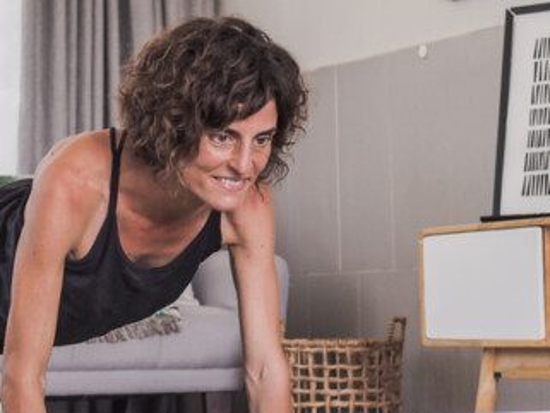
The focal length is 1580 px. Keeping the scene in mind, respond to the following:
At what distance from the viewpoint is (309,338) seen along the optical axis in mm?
5037

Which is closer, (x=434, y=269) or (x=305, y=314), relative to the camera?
(x=434, y=269)

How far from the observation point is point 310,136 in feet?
17.6

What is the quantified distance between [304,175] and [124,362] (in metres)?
1.19

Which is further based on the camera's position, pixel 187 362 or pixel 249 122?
pixel 187 362

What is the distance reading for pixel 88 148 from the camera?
7.40ft

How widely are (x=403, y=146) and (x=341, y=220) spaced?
390 mm

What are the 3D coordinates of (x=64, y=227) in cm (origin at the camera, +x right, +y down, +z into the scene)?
(-29, 3, 219)

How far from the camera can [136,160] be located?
7.32 ft

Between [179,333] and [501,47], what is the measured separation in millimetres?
1223

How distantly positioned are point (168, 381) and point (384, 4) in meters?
1.39

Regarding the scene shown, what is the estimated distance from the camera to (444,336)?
3966mm

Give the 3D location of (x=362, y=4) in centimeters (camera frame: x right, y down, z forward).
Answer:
(28, -64, 512)

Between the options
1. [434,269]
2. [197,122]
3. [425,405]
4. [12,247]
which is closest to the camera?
[197,122]

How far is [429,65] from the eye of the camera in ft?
15.8

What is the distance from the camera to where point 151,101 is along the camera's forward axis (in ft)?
6.92

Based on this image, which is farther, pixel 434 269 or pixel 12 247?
pixel 434 269

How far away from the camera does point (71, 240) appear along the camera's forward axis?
2.21 meters

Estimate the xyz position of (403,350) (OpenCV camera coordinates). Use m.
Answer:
(0.39, 0.44, 4.81)

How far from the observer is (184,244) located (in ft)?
7.68

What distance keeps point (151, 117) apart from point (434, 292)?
2007 mm

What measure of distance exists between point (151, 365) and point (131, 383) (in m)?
0.08

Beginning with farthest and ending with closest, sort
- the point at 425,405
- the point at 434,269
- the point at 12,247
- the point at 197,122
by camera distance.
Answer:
1. the point at 425,405
2. the point at 434,269
3. the point at 12,247
4. the point at 197,122
